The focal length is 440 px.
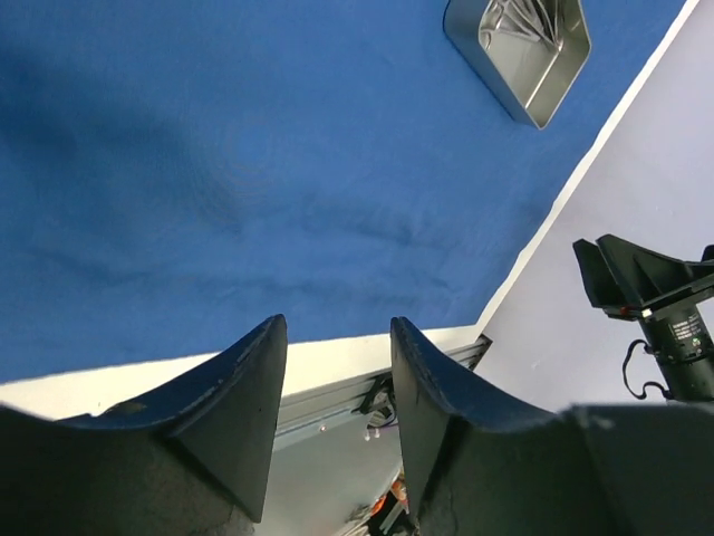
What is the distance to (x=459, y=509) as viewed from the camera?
0.061 m

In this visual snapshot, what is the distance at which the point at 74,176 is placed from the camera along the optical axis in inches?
7.19

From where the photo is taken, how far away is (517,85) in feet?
1.332

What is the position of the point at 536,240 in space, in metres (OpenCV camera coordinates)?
(0.318, -0.057, 0.767)

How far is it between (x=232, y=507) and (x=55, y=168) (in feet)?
0.531

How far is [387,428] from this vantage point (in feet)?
2.446

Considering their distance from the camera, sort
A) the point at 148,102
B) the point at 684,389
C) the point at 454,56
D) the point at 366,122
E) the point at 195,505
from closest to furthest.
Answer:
1. the point at 195,505
2. the point at 148,102
3. the point at 366,122
4. the point at 454,56
5. the point at 684,389

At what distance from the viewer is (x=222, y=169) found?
231mm

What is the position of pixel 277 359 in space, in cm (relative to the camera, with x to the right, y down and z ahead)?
(-2.2, 2.5, 12.7)

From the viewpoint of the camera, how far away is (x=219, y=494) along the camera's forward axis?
0.237 ft

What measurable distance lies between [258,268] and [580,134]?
0.514 metres

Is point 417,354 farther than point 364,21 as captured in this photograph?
No

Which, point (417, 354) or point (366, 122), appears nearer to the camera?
point (417, 354)

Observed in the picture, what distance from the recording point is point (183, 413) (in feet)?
0.228

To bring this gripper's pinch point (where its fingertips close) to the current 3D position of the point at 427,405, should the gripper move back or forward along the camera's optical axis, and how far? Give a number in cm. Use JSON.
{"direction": "back", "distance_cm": 7.1}

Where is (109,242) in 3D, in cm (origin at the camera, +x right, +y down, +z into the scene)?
(-11.8, -1.5, 21.1)

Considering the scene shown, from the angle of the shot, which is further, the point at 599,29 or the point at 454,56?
the point at 599,29

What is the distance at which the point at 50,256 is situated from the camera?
0.195 meters

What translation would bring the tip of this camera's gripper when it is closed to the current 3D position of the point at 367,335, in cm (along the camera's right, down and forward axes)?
(1.9, 5.1, 33.0)

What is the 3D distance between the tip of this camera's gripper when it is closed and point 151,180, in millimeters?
125

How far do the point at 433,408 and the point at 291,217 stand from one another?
229 mm

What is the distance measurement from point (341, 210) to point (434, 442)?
10.60 inches

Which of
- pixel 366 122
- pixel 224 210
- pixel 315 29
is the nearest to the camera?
pixel 315 29

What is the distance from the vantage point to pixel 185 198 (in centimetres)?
22.6

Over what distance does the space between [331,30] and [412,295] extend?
0.321m

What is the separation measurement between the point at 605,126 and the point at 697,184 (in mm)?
201

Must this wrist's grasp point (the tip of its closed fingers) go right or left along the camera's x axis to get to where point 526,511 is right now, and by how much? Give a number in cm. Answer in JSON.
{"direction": "right", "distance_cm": 2.0}
